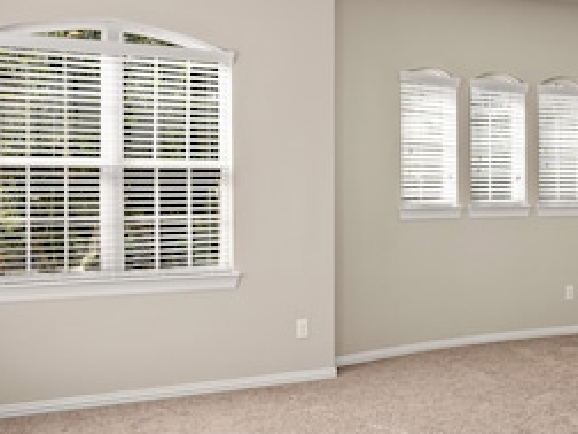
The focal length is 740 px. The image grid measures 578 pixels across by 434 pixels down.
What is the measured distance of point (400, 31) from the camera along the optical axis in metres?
5.70

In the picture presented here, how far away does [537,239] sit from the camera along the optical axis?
625cm

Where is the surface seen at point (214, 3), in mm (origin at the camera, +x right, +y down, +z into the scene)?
(-465, -1369, 4717)

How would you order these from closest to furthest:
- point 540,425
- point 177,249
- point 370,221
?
point 540,425, point 177,249, point 370,221

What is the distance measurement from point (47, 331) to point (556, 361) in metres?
3.55

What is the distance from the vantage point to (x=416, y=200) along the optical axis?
5.83m

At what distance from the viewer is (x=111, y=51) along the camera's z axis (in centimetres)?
446

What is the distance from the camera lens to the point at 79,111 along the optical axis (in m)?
4.45

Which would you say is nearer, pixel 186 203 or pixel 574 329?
pixel 186 203

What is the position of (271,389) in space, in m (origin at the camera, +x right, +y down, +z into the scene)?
(-0.10, 1.11, 4.85)

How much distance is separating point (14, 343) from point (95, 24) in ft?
6.24

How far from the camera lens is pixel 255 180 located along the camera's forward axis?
4840 mm

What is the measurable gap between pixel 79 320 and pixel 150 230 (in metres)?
0.66

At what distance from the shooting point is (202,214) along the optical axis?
15.6ft

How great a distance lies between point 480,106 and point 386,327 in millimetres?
2016

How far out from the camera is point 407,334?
19.0 ft

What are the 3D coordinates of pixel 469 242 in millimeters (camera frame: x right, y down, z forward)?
(1505, 206, 6003)

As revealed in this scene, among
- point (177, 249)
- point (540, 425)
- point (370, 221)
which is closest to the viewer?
point (540, 425)

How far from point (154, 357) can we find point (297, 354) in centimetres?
95

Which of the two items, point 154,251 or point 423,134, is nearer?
point 154,251

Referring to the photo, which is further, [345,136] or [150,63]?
[345,136]

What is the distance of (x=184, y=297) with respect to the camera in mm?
4709

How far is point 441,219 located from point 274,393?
207 centimetres
